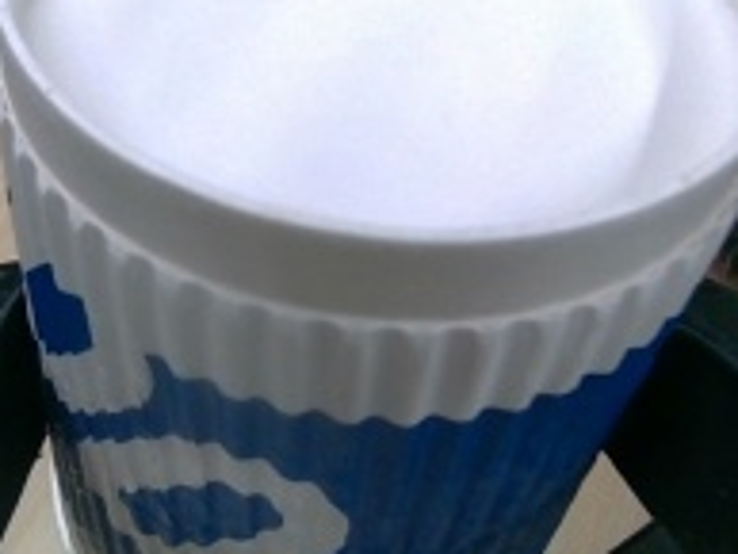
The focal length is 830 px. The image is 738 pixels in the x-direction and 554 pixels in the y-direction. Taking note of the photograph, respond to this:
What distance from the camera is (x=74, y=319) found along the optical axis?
0.204 ft

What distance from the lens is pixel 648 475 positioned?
0.097 meters

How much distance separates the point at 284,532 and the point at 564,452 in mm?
24

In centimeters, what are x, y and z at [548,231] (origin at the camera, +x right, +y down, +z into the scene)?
(1.0, -0.3, 5.2)

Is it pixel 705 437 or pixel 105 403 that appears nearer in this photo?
pixel 105 403

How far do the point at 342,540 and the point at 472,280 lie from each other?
28mm

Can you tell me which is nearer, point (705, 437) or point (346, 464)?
point (346, 464)

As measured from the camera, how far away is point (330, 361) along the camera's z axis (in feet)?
0.182

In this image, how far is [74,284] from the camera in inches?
2.34

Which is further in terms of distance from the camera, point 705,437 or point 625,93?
point 705,437

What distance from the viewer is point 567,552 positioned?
436 millimetres

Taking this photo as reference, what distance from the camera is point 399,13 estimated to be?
0.214 feet

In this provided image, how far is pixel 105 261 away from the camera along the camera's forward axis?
2.18 inches

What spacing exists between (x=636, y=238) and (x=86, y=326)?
0.039 meters

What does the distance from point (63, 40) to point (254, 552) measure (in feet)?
0.147

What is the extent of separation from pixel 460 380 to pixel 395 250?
0.013 m

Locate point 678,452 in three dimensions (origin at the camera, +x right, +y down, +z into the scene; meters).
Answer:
(0.031, 0.018, 0.092)

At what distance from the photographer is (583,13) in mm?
68

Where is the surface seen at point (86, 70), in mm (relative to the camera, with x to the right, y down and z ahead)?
(-20, -15, 57)

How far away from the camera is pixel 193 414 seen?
61 millimetres
